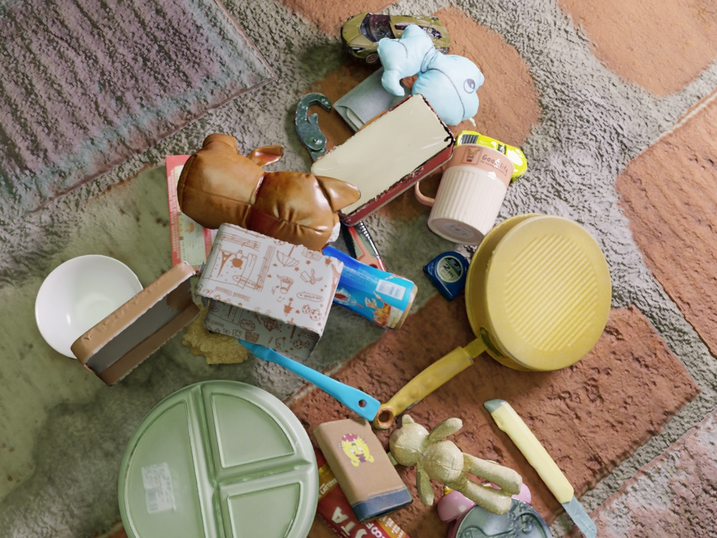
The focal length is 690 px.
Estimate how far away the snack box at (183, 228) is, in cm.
85.1
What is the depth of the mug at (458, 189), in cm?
87.6
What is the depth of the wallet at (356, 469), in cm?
76.6
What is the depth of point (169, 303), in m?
0.639
